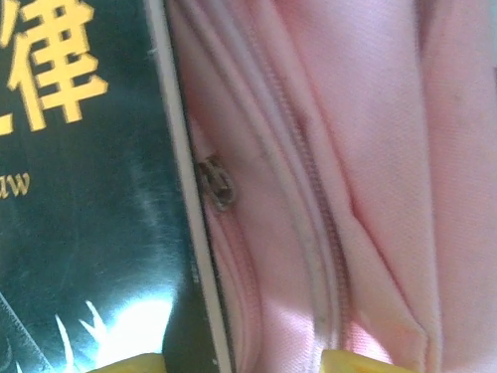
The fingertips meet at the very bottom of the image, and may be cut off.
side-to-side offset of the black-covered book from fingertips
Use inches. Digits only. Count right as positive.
-1.9

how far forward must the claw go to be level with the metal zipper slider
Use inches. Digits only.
1.3

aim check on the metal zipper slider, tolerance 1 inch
no

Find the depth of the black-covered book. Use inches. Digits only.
4.2

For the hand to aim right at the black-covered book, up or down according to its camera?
up

